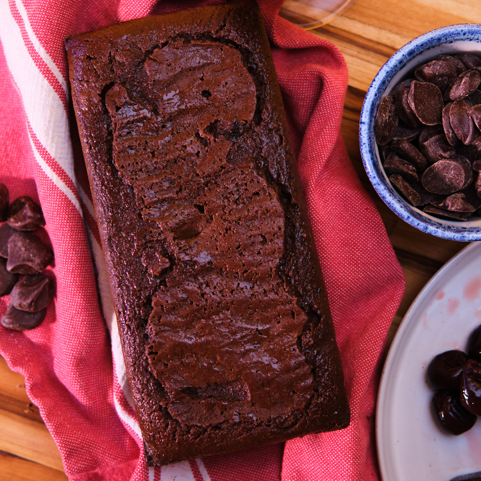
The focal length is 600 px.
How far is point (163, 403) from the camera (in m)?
0.267
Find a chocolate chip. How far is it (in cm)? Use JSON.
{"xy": [385, 120], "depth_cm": 27.6}
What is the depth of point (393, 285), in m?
0.306
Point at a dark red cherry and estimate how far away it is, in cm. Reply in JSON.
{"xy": [446, 370], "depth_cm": 29.9}
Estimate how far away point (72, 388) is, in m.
0.308
